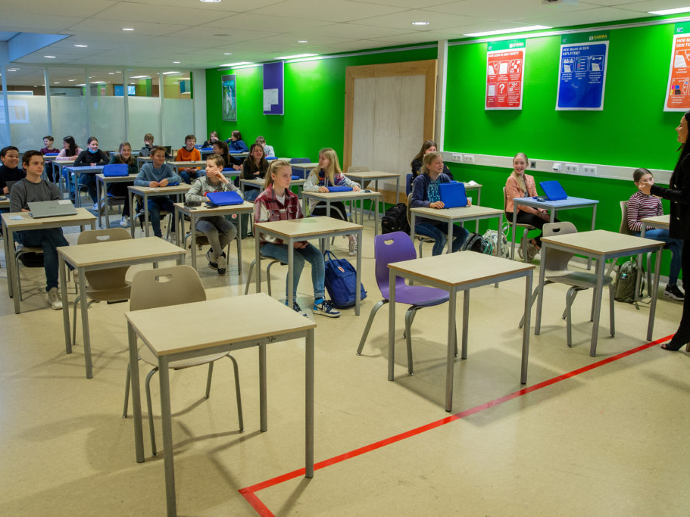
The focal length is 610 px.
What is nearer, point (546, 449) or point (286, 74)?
point (546, 449)

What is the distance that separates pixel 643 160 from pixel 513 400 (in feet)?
13.1

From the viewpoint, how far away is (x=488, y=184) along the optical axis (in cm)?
802

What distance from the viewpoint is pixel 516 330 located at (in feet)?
15.5

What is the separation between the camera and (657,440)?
3.10 m

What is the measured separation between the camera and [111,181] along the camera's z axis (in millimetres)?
7990

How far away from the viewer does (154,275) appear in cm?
311

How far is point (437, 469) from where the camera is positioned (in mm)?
2804

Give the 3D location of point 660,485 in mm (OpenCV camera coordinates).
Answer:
(1421, 1022, 2707)

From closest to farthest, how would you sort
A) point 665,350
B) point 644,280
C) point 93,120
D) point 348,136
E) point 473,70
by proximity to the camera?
point 665,350, point 644,280, point 473,70, point 348,136, point 93,120

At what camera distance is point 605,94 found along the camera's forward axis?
6574 millimetres

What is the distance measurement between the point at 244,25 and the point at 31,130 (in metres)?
7.49

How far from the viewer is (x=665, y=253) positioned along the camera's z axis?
6106mm

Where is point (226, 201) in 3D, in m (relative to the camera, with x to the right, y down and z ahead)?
(-1.15, -0.55, 5.89)

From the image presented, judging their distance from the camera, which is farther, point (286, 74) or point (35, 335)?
point (286, 74)

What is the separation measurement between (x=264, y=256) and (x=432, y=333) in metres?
1.49

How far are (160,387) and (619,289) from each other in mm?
4585

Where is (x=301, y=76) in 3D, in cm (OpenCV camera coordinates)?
(-79, -337, 1122)

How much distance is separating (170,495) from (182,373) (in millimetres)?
1524

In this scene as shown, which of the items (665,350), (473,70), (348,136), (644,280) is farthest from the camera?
(348,136)

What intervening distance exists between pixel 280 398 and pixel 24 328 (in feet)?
7.70

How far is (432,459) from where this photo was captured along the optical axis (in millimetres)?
2890

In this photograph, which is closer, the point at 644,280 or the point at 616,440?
the point at 616,440
